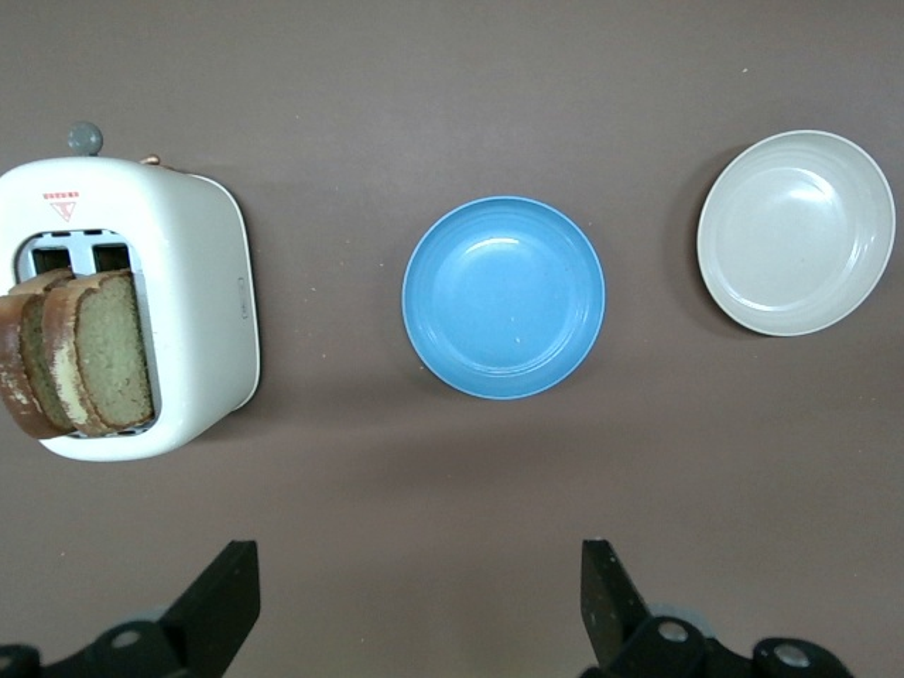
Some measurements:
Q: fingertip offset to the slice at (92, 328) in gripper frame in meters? 0.225 meters left / 0.056 meters up / 0.191 meters forward.
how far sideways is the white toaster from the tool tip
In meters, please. 0.243 meters left.
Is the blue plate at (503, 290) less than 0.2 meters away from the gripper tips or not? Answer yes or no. No.
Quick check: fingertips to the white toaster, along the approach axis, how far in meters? About 0.224 meters.
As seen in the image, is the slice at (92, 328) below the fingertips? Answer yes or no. No.
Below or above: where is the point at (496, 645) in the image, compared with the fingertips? Below.
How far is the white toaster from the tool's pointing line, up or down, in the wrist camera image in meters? 0.133 meters up.
